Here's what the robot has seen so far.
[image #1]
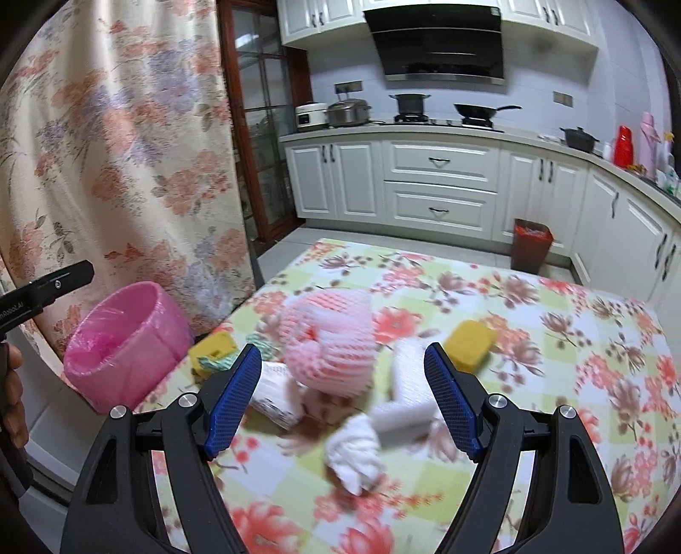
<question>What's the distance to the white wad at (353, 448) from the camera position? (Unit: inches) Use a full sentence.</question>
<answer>From the look of it, the white wad at (353, 448) is 7.4 inches from the camera.</answer>
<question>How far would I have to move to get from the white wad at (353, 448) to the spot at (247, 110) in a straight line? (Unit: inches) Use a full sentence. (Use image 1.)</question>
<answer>Going straight from the white wad at (353, 448) to the spot at (247, 110) covers 85.2 inches.</answer>
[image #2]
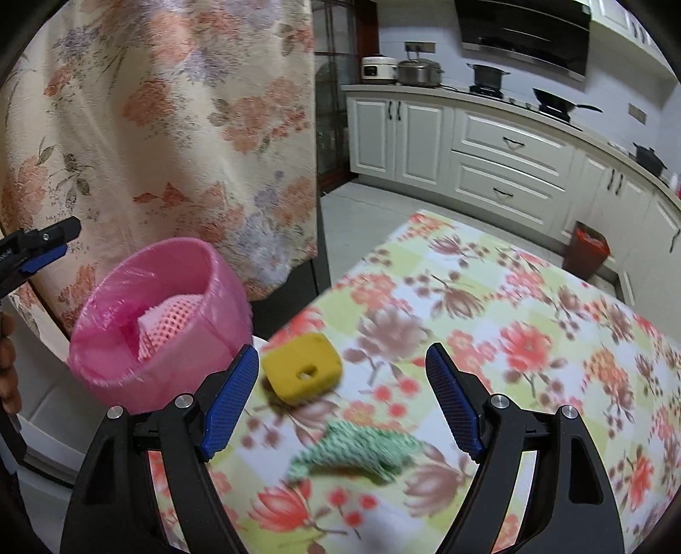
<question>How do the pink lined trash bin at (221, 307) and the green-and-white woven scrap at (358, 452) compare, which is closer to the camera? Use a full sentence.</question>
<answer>Between the green-and-white woven scrap at (358, 452) and the pink lined trash bin at (221, 307), the nearer to the camera turns out to be the green-and-white woven scrap.</answer>
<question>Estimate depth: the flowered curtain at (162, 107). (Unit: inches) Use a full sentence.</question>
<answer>The depth of the flowered curtain at (162, 107) is 9.2 inches.</answer>
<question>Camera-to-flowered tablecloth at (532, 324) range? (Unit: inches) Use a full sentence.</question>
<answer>Relative to the camera, the flowered tablecloth at (532, 324) sits at a depth of 10.4 inches.</answer>
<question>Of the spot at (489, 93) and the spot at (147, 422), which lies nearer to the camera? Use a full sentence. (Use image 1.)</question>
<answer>From the camera's viewpoint, the closer of the spot at (489, 93) and the spot at (147, 422) is the spot at (147, 422).</answer>
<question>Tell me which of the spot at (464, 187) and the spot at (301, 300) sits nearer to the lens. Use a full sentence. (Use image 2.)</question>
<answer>Depth-wise, of the spot at (464, 187) and the spot at (301, 300), the nearer is the spot at (301, 300).</answer>
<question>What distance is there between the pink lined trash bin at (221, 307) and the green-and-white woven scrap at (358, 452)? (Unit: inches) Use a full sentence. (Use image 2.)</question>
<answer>The direct distance between the pink lined trash bin at (221, 307) and the green-and-white woven scrap at (358, 452) works out to 7.2 inches.</answer>
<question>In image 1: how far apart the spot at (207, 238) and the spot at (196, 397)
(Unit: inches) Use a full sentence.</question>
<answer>The actual distance between the spot at (207, 238) and the spot at (196, 397) is close to 25.0 inches.</answer>
